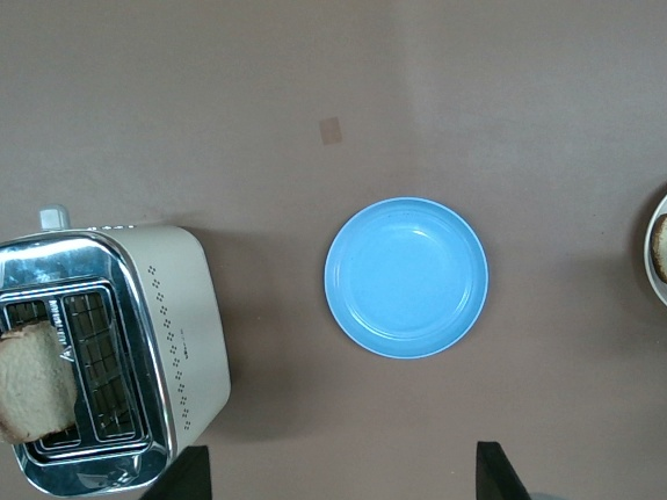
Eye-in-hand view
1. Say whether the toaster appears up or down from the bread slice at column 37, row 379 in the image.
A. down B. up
B
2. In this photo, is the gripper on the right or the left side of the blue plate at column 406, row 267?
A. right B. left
B
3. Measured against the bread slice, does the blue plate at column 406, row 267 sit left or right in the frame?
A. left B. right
B
